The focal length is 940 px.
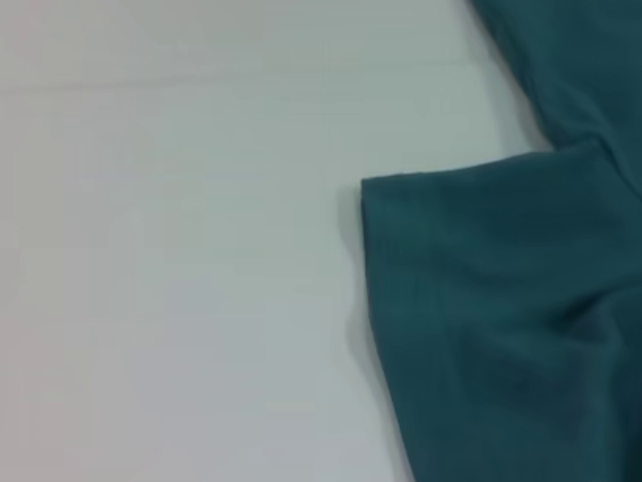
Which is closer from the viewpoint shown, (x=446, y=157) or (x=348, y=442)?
(x=348, y=442)

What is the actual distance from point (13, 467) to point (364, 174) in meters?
0.144

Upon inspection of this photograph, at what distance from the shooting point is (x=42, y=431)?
243mm

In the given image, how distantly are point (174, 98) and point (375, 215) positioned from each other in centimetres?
9.1

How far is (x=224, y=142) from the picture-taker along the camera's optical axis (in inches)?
12.82

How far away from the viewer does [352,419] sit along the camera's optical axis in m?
0.251

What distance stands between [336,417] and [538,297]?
0.074m

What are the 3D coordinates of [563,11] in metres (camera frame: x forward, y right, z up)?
(0.393, 0.101, 0.096)

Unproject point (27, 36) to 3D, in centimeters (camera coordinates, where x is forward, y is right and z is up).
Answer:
(36.2, -11.0, 7.7)

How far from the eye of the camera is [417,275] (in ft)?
0.936

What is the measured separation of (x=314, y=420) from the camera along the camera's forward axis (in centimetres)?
24.9

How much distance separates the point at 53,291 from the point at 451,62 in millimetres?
177

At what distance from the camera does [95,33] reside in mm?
366

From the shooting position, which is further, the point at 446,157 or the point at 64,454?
the point at 446,157

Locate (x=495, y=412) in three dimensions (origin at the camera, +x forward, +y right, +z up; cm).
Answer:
(25.4, 4.7, -4.6)

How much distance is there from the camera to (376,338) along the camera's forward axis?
27.0 centimetres

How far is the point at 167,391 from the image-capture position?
9.99 inches

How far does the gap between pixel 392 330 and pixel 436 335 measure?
1.3cm

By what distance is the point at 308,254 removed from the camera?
0.953ft

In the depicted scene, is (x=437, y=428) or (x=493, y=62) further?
(x=493, y=62)

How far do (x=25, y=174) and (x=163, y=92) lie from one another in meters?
0.061
